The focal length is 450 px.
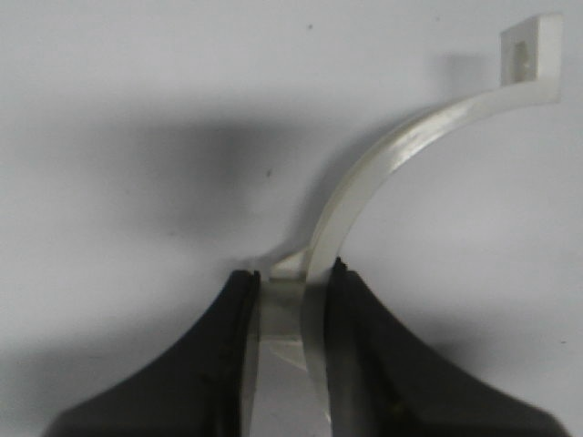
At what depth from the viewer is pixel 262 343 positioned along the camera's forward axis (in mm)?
139

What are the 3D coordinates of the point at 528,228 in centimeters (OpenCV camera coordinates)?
(8.5, 1.1, 16.2)

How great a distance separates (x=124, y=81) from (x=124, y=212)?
3.7 centimetres

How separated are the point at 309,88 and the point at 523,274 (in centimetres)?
10.2

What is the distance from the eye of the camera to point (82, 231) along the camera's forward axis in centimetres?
12.6

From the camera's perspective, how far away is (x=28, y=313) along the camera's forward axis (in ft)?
0.406

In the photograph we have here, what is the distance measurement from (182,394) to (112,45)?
0.101 metres

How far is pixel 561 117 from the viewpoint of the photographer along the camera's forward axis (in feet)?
0.537

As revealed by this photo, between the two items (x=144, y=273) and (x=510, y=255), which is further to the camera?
(x=510, y=255)

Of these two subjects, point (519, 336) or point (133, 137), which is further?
point (519, 336)

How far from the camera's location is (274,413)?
14.1cm

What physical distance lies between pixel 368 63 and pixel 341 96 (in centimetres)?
1.4

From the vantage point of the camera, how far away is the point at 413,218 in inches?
5.93

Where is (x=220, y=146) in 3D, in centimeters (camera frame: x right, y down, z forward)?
(-2.2, -1.6, 13.5)

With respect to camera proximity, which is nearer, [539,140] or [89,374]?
[89,374]

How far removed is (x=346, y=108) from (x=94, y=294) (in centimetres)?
9.4

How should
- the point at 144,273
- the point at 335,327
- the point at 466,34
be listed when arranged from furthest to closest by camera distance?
the point at 466,34, the point at 144,273, the point at 335,327

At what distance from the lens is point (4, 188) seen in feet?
0.397

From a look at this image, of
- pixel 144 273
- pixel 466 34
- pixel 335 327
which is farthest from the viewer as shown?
pixel 466 34

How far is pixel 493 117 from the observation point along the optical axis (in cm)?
15.6

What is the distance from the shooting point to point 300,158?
14.1 centimetres

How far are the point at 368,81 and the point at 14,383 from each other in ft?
0.447

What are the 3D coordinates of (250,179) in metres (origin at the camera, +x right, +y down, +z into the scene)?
(-0.013, -0.006, 0.137)
